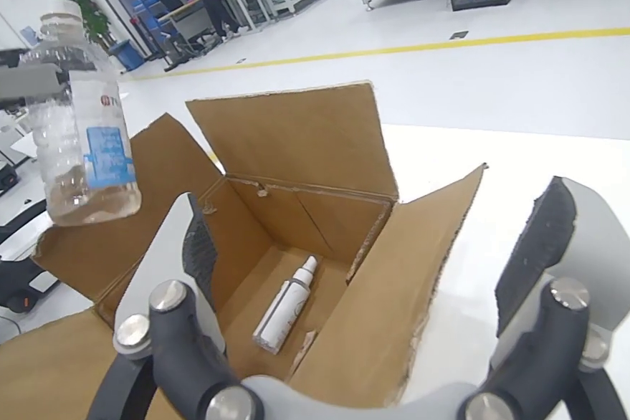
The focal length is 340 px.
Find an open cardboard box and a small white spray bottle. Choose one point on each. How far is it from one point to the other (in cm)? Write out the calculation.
Open cardboard box: pixel (296, 153), depth ≈ 40.2 cm
Small white spray bottle: pixel (287, 307), depth ≈ 46.1 cm
Gap across the image ≈ 20.1 cm
Depth gap = 46.1 - 40.2 = 5.9 cm
Total distance = sqrt(gap across the image^2 + depth gap^2) = sqrt(20.1^2 + 5.9^2) = 20.9 cm
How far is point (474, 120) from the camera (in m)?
1.712
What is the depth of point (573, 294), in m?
0.076
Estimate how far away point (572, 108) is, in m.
1.534
